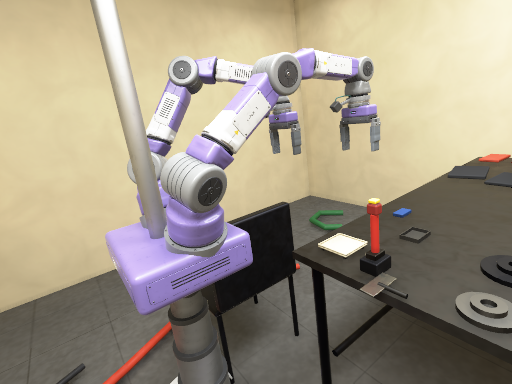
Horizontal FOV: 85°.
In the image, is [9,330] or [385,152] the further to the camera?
[385,152]

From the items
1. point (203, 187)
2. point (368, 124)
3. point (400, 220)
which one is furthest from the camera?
point (368, 124)

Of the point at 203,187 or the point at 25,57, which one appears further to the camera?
the point at 25,57

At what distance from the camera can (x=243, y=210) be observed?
3.807 metres

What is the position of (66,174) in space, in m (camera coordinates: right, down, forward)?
(-1.744, -0.161, 2.594)

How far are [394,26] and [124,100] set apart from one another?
315.6 centimetres

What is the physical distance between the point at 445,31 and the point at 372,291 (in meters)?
2.766

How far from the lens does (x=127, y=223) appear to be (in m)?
2.965

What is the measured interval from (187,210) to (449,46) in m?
3.023

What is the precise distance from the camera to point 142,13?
2768mm

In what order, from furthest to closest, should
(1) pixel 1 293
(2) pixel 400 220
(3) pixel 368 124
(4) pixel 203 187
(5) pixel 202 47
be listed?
(3) pixel 368 124 → (5) pixel 202 47 → (1) pixel 1 293 → (2) pixel 400 220 → (4) pixel 203 187

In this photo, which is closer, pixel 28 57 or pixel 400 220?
pixel 400 220

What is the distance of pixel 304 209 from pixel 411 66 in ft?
6.763

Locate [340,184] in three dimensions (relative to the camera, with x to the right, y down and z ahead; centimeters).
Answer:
(118.8, -10.5, 396.2)

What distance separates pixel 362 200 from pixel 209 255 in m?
3.427

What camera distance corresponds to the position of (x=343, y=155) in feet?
12.438

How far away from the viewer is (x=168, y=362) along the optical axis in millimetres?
1699

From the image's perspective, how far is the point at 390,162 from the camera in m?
3.280

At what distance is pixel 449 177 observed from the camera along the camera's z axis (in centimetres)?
188.0

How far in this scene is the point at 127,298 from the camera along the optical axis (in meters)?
2.408

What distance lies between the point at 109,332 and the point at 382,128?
10.806ft

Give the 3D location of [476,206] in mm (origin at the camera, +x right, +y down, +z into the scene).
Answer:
(1091, 72, 1395)

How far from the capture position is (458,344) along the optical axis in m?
1.554
